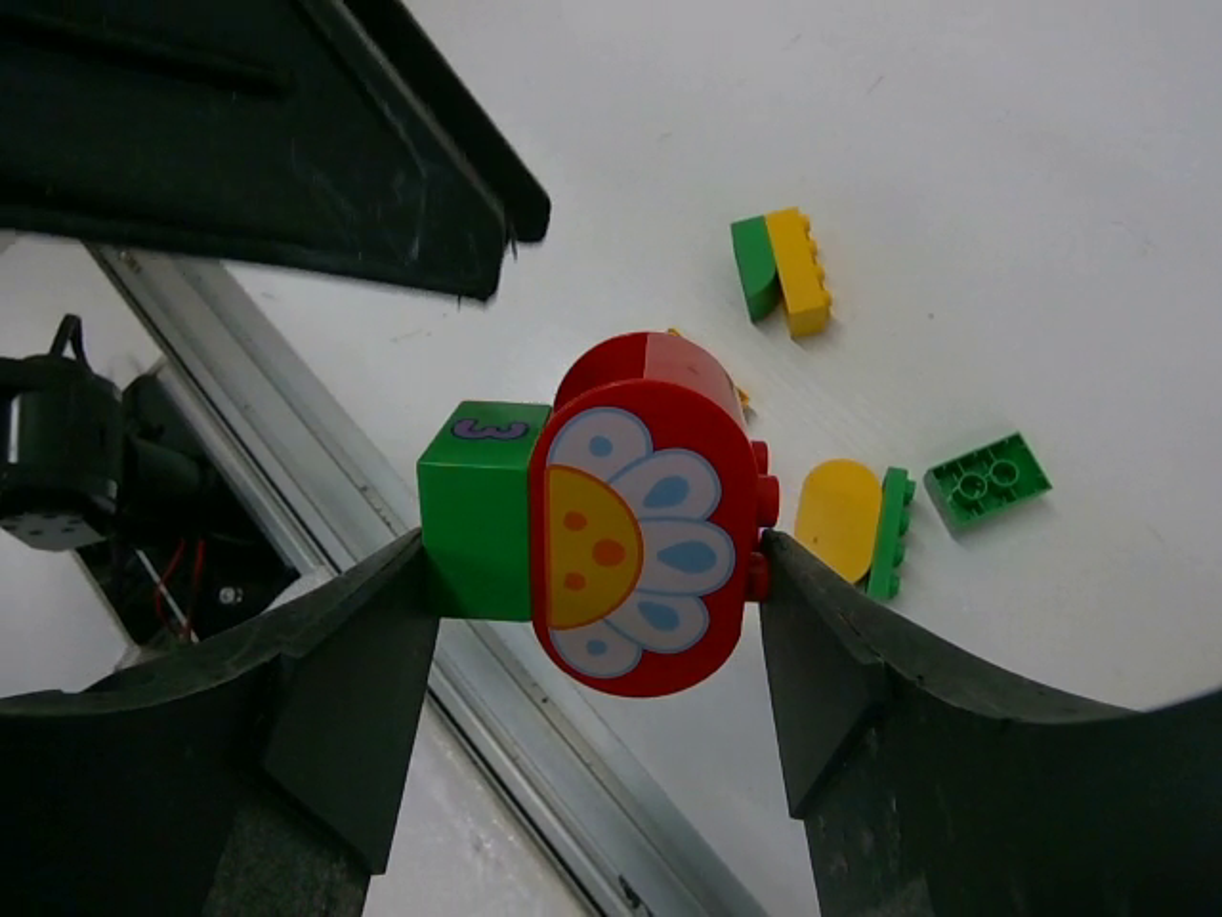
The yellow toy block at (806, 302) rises 1.2 in from the table.
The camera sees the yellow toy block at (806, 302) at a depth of 15.6 in.
